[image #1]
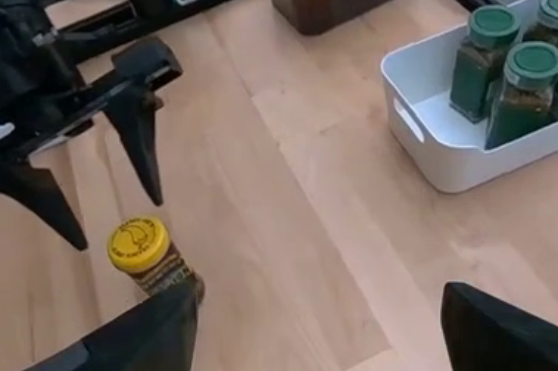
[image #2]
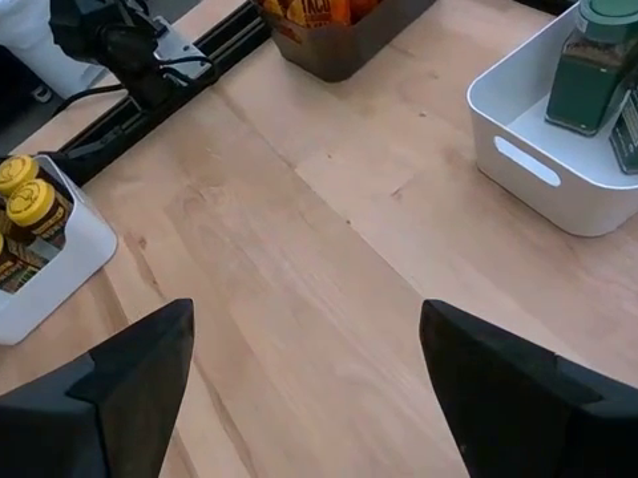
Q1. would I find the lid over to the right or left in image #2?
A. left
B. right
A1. B

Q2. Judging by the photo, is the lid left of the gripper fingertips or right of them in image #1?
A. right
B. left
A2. A

